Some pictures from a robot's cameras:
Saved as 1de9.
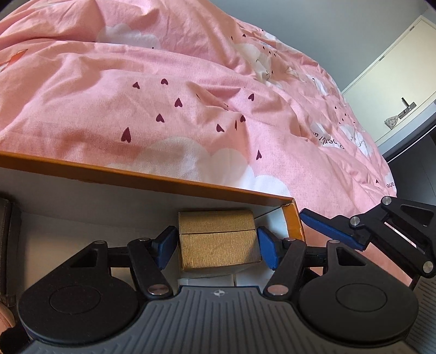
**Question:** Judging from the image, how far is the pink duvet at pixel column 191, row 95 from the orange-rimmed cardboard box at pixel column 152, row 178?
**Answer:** 7.2 inches

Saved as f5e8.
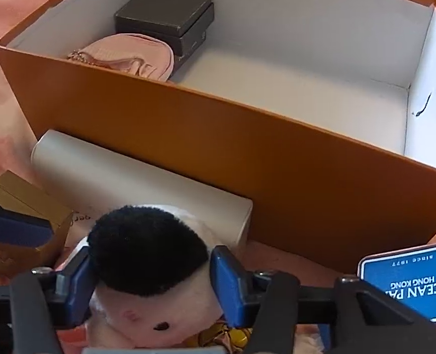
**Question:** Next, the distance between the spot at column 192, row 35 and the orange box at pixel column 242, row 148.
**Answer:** 7.6 inches

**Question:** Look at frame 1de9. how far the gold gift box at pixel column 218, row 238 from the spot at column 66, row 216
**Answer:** 5.3 inches

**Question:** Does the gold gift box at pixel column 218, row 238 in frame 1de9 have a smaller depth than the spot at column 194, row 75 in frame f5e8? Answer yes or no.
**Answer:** Yes

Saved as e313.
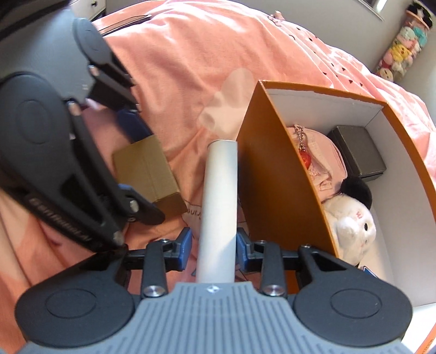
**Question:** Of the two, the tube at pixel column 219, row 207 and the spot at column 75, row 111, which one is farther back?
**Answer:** The tube at pixel column 219, row 207

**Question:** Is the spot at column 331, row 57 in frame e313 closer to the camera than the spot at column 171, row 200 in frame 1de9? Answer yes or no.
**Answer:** No

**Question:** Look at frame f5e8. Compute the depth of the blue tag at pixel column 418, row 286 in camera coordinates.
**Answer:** 5.9 inches

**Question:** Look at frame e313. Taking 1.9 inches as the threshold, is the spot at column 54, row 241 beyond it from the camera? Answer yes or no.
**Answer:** Yes

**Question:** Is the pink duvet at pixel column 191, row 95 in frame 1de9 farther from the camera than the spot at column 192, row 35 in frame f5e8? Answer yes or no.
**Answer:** No

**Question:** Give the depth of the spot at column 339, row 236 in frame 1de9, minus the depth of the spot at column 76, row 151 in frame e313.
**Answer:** 1.5 inches

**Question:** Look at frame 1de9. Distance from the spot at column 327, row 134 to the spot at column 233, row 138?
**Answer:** 15.2 inches

